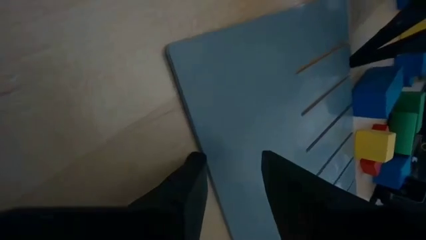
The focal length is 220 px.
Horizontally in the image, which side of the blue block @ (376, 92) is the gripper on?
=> left
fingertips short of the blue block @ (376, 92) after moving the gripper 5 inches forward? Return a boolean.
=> false
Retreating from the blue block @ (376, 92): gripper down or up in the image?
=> down
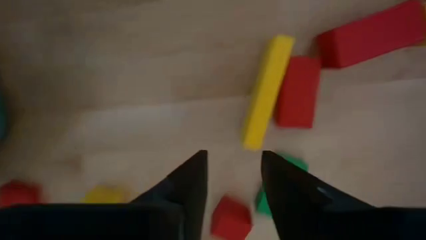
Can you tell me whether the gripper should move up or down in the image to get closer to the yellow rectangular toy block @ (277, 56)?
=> up
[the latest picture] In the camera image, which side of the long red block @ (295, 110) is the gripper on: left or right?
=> left
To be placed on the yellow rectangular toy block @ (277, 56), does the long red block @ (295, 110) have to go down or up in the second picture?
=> up
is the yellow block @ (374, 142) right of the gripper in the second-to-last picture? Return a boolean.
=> true
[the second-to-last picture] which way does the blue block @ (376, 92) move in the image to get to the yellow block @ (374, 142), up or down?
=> down
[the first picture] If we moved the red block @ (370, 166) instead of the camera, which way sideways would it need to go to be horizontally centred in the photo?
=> left
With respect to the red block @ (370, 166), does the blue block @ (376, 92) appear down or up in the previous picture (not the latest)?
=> up
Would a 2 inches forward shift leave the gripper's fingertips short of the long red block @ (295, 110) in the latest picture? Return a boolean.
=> true
